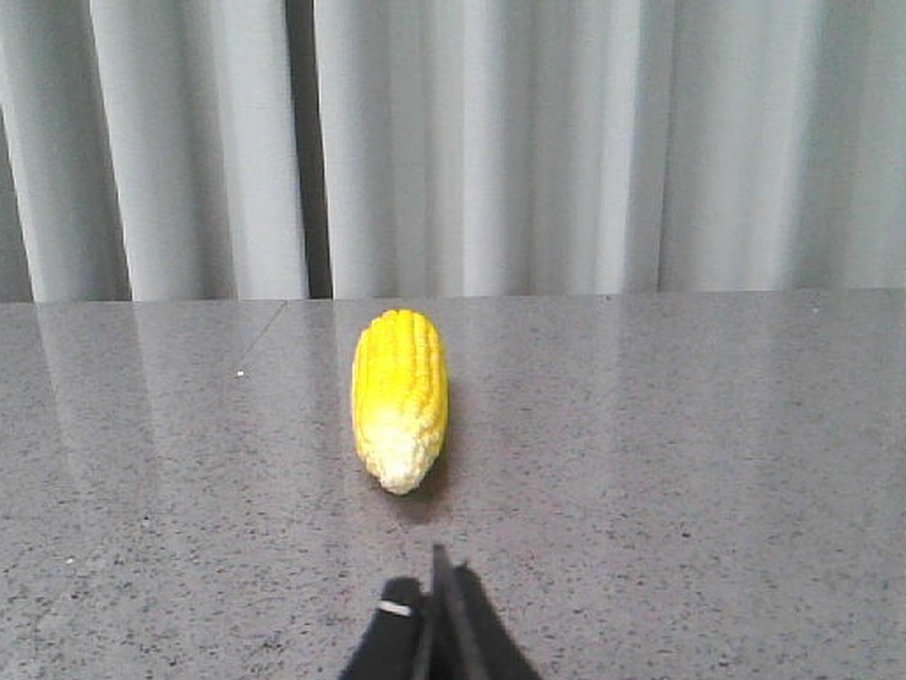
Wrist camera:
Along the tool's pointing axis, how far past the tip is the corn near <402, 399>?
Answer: 0.266 meters or so.
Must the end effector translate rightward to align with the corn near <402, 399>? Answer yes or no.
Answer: no
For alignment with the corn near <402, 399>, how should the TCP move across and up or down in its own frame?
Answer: It's 0.012 meters left and 0.064 meters down.
